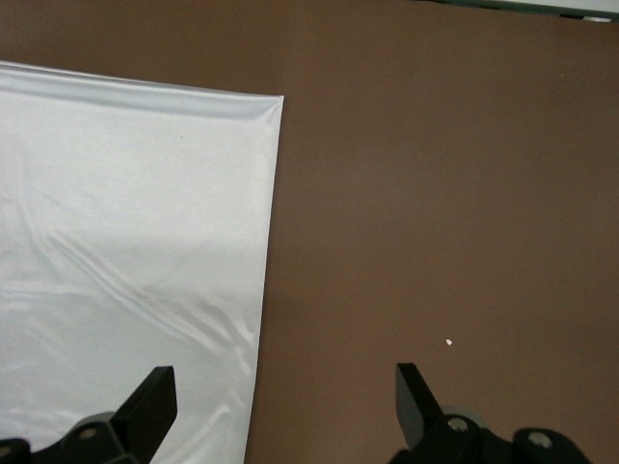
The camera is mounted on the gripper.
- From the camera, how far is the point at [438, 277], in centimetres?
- Estimated at 51.6 cm.
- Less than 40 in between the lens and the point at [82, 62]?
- Yes.
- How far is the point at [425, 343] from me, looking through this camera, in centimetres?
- The point at [425, 343] sits about 52.2 cm away.
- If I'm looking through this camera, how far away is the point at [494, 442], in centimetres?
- It's about 10.3 cm away.
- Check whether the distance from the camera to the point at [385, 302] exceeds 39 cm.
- Yes.
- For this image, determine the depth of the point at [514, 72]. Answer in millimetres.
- Estimated at 510 mm.
